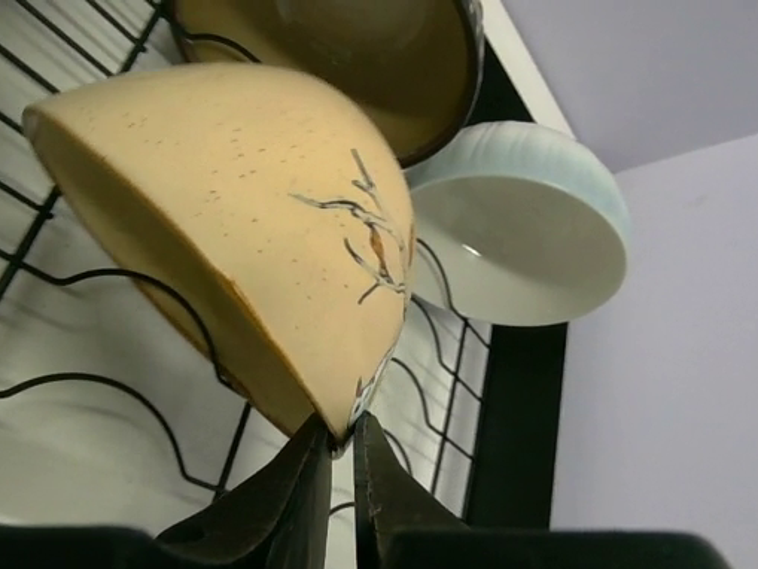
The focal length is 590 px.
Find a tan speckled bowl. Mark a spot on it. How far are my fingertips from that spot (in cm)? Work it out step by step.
Where the fingertips would meet: pixel (342, 427), depth ≈ 14.9 cm
Tan speckled bowl: pixel (234, 253), depth ≈ 10.8 cm
Forward = object depth - fingertip depth = 10.8 - 14.9 = -4.1 cm
Right of the fingertips ≈ -1.8 cm
Down from the fingertips ≈ -3.7 cm
Total distance = √(forward² + right² + down²) = √((-4.1)² + (-1.8)² + (-3.7)²) = 5.8 cm
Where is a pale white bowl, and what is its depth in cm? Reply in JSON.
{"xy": [523, 224], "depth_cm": 27.0}
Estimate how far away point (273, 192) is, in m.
0.115
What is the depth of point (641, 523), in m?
0.467
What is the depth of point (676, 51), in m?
0.490
